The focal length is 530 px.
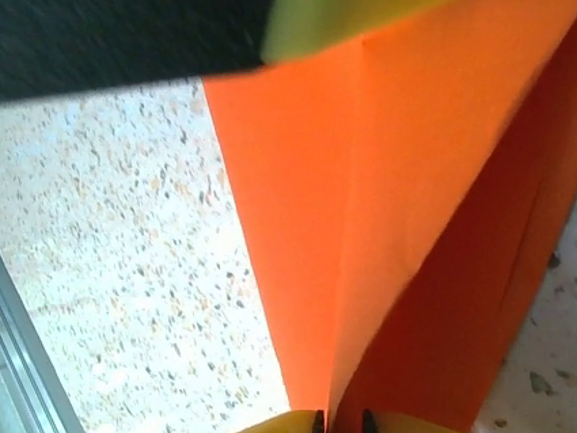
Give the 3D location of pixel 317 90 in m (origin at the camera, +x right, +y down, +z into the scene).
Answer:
(0.006, -0.026, 0.111)

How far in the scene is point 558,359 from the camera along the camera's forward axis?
79 millimetres

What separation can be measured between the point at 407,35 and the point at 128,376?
7.13 inches

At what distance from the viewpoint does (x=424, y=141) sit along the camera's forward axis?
86 mm

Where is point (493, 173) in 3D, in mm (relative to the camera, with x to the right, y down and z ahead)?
(31, -7, 78)

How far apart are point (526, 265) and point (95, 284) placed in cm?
18.6

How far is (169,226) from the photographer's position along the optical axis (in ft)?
0.55

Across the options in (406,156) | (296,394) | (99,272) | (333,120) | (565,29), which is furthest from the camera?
(99,272)

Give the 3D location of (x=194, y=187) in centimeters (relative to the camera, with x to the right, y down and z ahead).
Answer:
(-2.6, -0.8, 15.2)

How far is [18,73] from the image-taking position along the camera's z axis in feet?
0.15

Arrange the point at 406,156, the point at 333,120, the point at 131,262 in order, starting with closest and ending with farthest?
the point at 406,156, the point at 333,120, the point at 131,262

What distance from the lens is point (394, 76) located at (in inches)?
3.49

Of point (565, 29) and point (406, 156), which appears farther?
point (406, 156)

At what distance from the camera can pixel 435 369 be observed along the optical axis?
93 millimetres

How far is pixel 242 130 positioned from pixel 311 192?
0.084 ft

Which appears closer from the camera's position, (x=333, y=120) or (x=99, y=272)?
(x=333, y=120)

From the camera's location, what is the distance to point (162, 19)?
1.77 inches

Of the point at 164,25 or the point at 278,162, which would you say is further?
the point at 278,162

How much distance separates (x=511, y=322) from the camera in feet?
0.27

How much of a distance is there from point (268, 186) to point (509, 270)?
0.06 metres

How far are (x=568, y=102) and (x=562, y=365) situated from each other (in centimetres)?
4.1

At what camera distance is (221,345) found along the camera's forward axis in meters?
0.16

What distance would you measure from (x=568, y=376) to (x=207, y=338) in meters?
0.11
